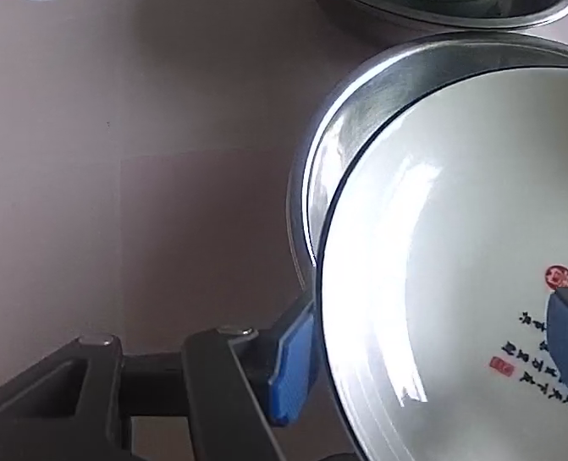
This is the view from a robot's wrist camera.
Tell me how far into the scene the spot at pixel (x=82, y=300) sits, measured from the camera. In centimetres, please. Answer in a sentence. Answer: In this image, the depth of the spot at pixel (x=82, y=300) is roughly 22.1cm.
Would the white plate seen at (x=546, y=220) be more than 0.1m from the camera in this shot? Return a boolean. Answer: True
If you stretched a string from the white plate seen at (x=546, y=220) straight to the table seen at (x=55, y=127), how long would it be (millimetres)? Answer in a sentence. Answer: The real-world distance between the white plate seen at (x=546, y=220) and the table seen at (x=55, y=127) is approximately 204mm.
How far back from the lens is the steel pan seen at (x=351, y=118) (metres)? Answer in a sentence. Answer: From the lens, the steel pan seen at (x=351, y=118) is about 0.234m away.
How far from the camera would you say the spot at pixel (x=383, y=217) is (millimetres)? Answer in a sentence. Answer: The spot at pixel (x=383, y=217) is at a depth of 171mm.
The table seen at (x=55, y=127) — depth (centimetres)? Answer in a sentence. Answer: From the viewpoint of this photo, the table seen at (x=55, y=127) is 26.5cm away.
